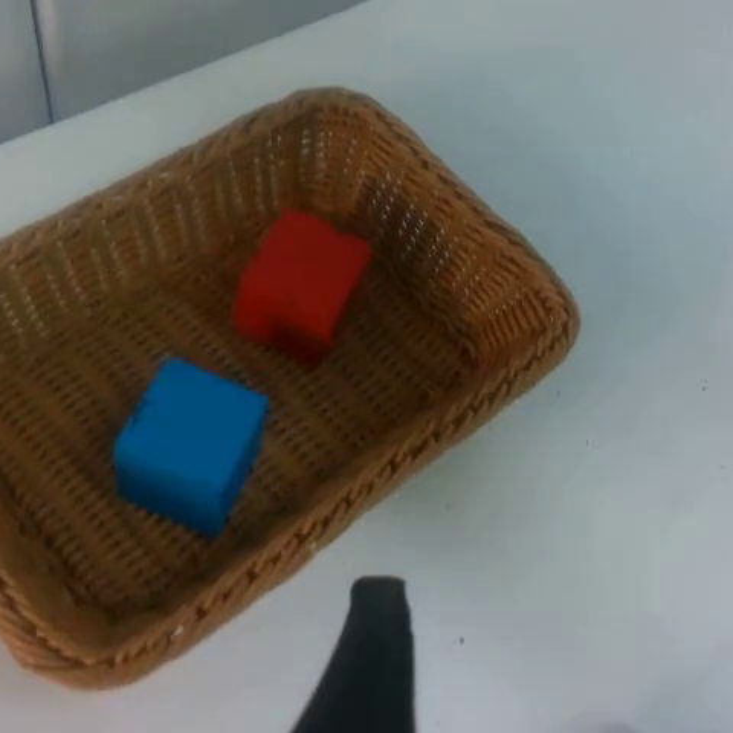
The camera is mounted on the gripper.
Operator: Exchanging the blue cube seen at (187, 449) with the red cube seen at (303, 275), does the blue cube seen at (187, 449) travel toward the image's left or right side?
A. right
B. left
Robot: A
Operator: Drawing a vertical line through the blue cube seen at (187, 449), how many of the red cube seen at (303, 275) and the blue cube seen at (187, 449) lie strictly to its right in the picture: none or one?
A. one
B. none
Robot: A
